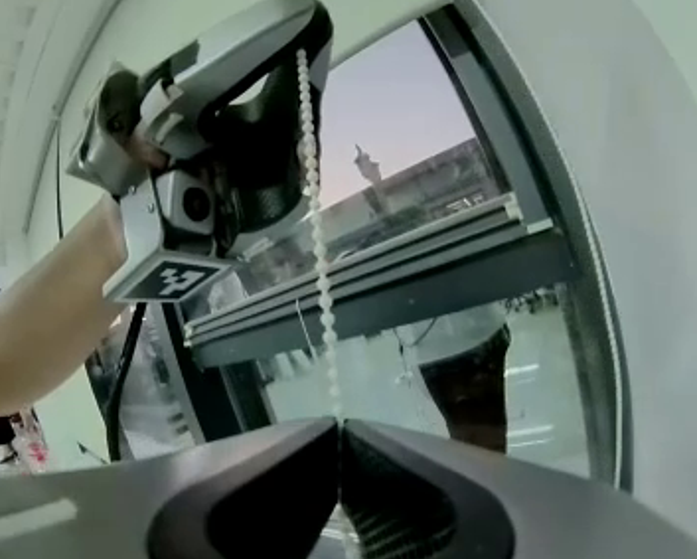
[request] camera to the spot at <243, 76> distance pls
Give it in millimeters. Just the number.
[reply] 124
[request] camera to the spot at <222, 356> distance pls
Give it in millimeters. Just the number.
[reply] 667
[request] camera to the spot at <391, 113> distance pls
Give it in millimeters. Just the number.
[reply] 440
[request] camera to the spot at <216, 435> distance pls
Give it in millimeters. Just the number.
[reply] 710
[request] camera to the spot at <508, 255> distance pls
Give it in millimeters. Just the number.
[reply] 371
